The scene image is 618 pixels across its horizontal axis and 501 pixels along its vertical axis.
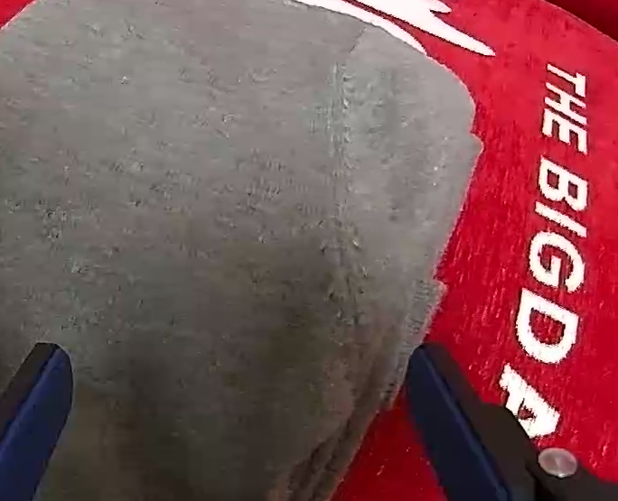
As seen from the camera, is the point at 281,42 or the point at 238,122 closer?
the point at 238,122

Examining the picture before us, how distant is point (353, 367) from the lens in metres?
0.159

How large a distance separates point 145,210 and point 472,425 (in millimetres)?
118

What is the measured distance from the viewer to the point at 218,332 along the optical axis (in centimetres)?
15.8

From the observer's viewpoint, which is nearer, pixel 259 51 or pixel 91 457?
pixel 91 457

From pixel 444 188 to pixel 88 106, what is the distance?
132 millimetres

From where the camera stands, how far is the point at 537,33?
0.399 metres

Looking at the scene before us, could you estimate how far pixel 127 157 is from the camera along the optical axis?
17.3cm

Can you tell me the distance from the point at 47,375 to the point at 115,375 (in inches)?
2.26

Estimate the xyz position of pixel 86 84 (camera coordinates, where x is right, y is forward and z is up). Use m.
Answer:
(-0.078, 0.179, 0.059)

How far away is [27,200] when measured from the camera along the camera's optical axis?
15.6 centimetres

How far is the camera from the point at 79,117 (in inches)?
6.79

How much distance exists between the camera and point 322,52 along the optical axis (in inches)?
9.30

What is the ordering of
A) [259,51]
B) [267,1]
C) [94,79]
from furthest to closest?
[267,1] → [259,51] → [94,79]

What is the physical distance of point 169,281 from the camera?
6.33 inches

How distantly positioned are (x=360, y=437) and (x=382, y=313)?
0.039 meters

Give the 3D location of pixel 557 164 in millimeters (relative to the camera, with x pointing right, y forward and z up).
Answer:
(147, 300, 47)

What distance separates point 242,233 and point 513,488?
11.7cm

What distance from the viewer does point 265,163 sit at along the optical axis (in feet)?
0.616

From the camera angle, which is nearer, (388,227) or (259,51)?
(388,227)

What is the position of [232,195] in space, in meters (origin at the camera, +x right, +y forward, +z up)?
(-0.024, 0.177, 0.018)

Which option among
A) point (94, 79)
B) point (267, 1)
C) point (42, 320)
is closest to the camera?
point (42, 320)

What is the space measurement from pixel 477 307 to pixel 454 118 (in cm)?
8.2
